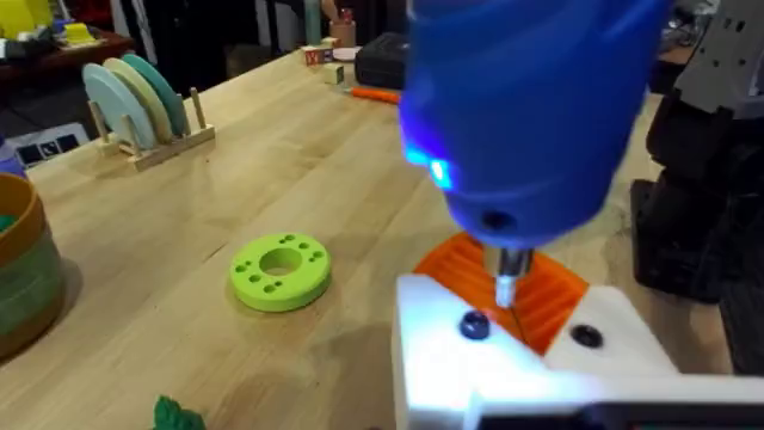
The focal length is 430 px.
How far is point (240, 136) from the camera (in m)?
0.642
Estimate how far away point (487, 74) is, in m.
0.065
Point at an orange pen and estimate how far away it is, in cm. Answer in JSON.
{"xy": [376, 92], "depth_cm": 77.1}
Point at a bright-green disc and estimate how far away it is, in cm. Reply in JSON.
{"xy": [281, 269], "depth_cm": 40.8}
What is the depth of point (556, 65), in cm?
6.1
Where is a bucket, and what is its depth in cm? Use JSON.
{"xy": [18, 281], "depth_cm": 30.7}
